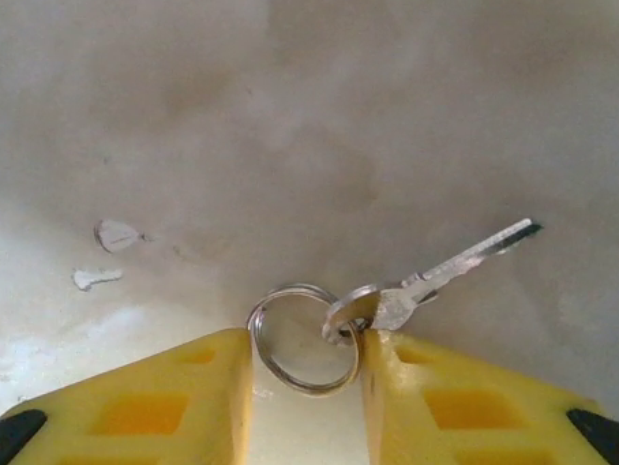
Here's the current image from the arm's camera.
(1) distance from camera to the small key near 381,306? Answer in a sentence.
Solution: I'd estimate 3.7 inches.
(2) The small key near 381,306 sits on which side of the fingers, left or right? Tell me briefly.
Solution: Confirmed: right.
